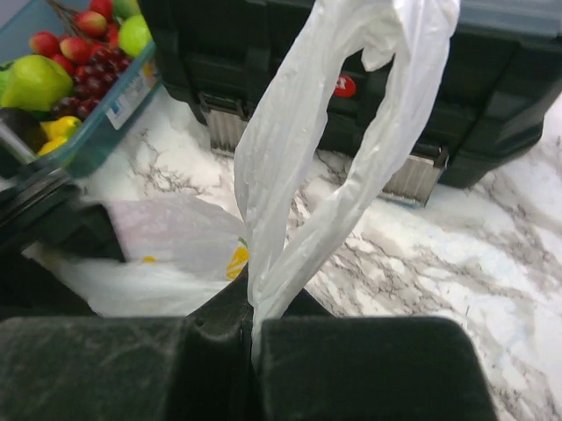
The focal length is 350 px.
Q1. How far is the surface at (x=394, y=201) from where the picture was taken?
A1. 42.7 centimeters.

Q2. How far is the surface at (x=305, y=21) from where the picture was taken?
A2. 29.3 centimeters.

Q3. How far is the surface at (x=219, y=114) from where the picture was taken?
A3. 41.5 centimeters.

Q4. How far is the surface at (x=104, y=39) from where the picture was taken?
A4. 54.9 centimeters.

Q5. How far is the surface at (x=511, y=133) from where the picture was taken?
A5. 30.1 centimeters.

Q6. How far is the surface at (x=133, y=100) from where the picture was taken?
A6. 48.7 centimeters.

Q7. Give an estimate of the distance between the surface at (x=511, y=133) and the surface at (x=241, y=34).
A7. 26.2 centimeters.

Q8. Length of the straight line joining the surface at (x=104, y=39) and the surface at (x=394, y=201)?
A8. 51.5 centimeters.

